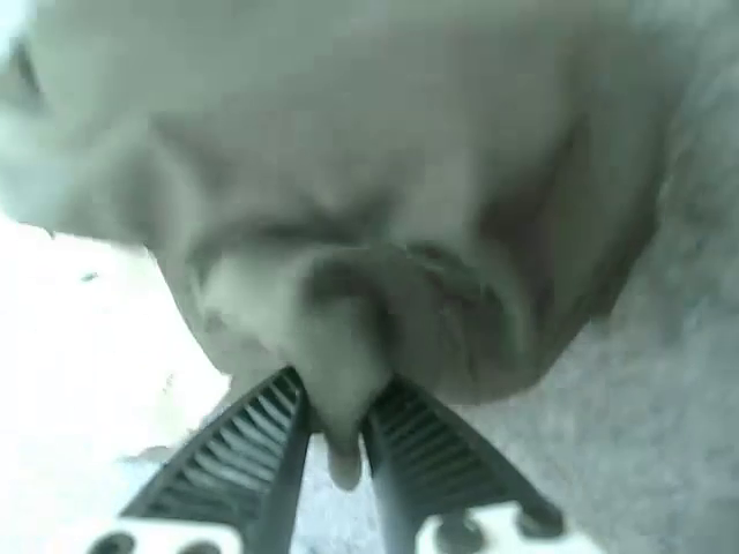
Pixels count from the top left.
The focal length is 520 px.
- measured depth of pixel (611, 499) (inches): 7.2
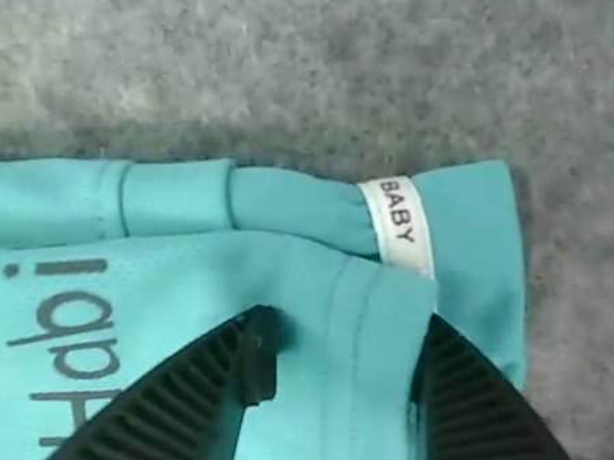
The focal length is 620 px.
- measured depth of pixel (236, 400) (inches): 4.4
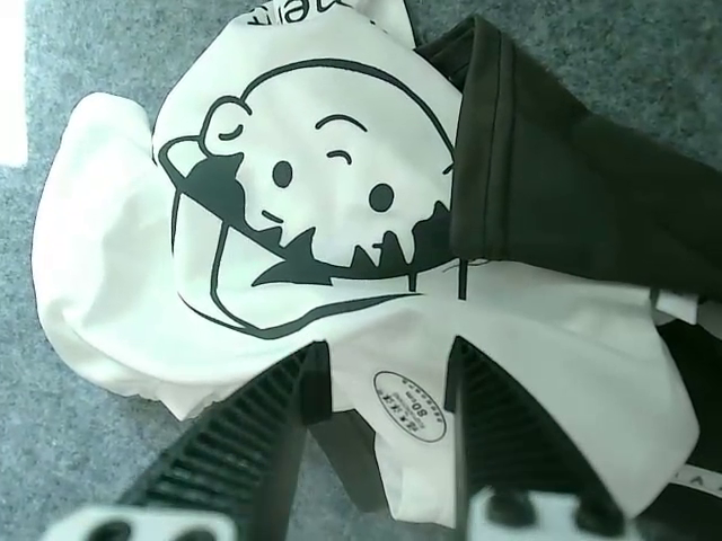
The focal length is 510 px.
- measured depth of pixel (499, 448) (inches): 3.5
